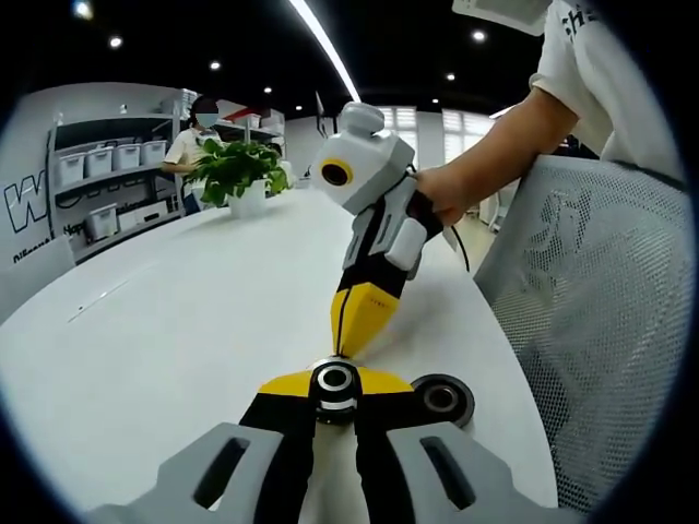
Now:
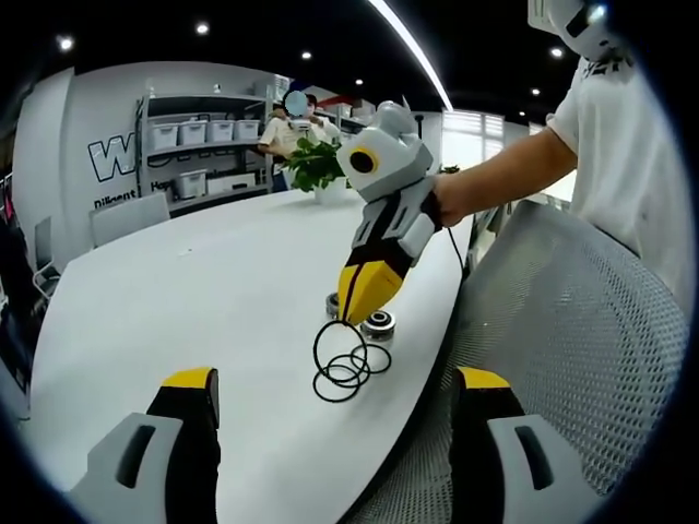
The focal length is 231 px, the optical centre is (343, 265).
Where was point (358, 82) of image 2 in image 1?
[267, 90]
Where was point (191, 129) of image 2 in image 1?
[97, 158]
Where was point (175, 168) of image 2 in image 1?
[85, 206]
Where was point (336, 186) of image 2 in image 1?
[254, 191]
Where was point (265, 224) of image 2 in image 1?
[172, 253]
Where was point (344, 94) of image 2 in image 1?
[252, 105]
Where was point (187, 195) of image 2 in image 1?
[99, 236]
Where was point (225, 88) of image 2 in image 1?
[132, 108]
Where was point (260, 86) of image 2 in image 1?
[167, 104]
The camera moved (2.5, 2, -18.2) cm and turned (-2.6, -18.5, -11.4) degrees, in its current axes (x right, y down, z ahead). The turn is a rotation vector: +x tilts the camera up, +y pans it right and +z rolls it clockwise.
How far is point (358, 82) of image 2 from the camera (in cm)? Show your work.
In image 1: (267, 90)
Lens distortion: too large to triangulate
Estimated depth ≈ 339.1 cm
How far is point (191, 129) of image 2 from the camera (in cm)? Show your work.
In image 1: (97, 158)
Lens distortion: too large to triangulate
Estimated depth ≈ 153.7 cm
